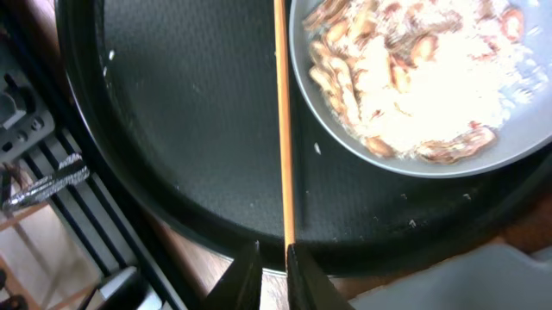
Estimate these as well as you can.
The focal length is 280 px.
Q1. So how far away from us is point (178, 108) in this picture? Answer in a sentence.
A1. Along the camera's viewing axis, point (178, 108) is 22.3 cm out.

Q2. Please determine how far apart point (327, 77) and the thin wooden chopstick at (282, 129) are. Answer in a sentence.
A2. A straight line from point (327, 77) to the thin wooden chopstick at (282, 129) would be 5.0 cm long.

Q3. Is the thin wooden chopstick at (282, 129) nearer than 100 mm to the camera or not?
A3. no

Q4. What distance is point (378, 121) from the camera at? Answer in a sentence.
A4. From the viewpoint of this photo, point (378, 121) is 19.0 cm away.

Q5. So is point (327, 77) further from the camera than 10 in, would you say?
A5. no

